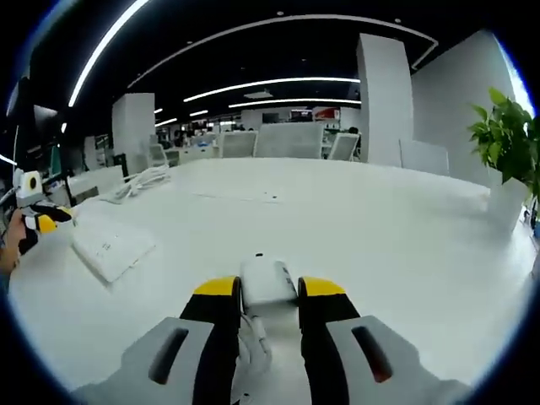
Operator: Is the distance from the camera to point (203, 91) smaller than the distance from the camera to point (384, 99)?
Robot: Nope.
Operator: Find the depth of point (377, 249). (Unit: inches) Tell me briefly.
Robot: Somewhere near 7.3in.
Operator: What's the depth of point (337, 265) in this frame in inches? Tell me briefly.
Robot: Around 6.7in.
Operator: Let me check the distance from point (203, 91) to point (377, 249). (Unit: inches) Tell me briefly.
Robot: That's roughly 214.9in.
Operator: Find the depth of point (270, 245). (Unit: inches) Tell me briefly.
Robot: About 8.4in.
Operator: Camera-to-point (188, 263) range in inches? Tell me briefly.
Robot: Its depth is about 7.0in.
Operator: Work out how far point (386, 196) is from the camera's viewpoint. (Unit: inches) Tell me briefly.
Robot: Roughly 13.7in.
